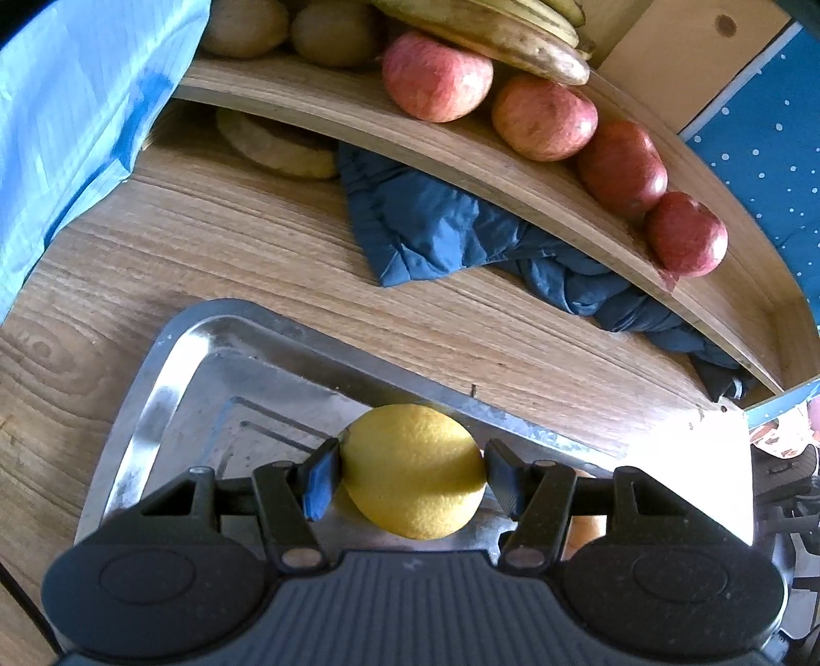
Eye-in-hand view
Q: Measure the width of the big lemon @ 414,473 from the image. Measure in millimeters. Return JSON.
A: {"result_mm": 50}
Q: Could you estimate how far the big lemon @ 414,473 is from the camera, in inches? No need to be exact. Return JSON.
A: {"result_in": 5}
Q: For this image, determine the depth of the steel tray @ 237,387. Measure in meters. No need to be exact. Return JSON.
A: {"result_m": 0.16}
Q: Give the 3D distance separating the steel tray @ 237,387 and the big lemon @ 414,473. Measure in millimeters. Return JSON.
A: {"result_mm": 96}
